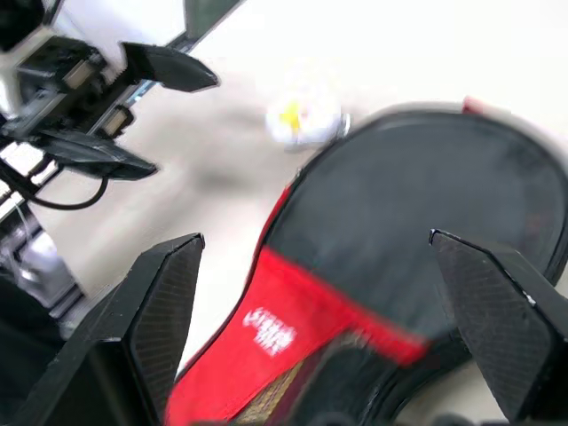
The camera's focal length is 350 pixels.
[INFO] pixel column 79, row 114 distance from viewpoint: 23.0 centimeters
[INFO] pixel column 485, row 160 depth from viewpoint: 21.8 centimeters
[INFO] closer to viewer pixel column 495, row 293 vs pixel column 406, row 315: Pixel column 495, row 293
